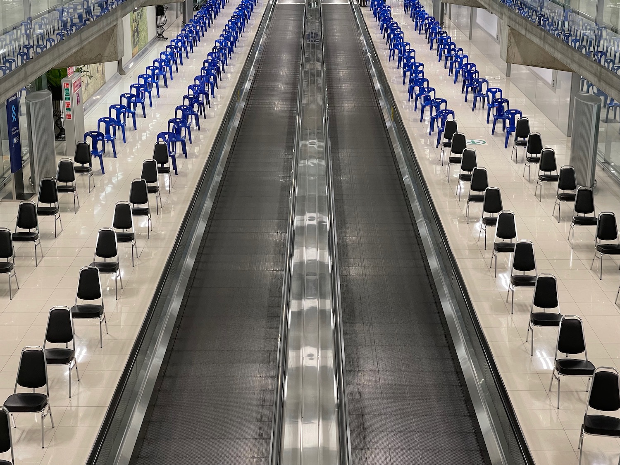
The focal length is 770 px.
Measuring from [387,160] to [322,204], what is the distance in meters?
3.30

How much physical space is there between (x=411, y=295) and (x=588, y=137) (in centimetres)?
542

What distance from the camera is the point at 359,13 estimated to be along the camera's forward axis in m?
31.9

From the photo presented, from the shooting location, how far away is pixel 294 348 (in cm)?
845

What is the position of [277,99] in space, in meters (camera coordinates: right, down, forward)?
(-0.86, -3.47, 20.14)

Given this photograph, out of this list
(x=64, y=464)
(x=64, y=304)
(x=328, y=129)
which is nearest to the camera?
(x=64, y=464)

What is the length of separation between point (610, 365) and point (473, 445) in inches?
83.8

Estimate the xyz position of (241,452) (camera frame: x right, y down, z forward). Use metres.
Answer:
(-0.65, 2.09, 7.32)

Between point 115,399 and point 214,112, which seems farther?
point 214,112

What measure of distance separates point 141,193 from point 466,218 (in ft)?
17.1

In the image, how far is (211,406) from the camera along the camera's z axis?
8023mm

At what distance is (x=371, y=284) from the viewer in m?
10.6

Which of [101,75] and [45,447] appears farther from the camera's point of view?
[101,75]

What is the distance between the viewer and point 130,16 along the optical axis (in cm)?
2459

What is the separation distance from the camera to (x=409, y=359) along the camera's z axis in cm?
884

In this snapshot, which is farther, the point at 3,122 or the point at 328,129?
the point at 328,129

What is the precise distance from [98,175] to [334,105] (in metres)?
7.10

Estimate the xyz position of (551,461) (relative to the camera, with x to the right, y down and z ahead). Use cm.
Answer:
(216, 205, 691)

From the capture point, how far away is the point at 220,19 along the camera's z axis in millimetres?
34344

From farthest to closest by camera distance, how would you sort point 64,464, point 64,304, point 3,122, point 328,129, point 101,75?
point 101,75 → point 328,129 → point 3,122 → point 64,304 → point 64,464

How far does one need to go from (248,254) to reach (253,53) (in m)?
13.9

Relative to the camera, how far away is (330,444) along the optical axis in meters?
6.82

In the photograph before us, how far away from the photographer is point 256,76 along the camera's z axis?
22.9 metres
